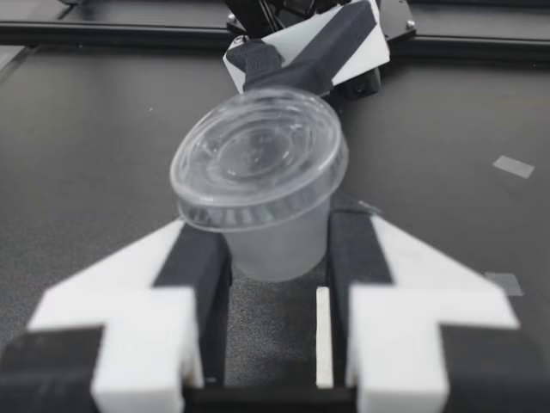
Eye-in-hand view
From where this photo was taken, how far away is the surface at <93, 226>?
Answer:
about 0.346 meters
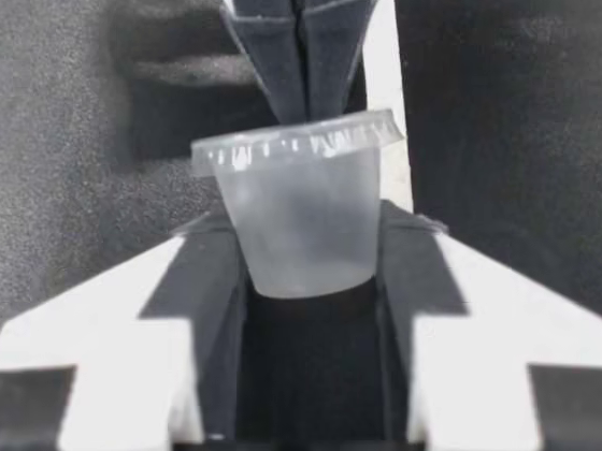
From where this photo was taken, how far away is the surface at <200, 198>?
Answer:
about 0.169 meters
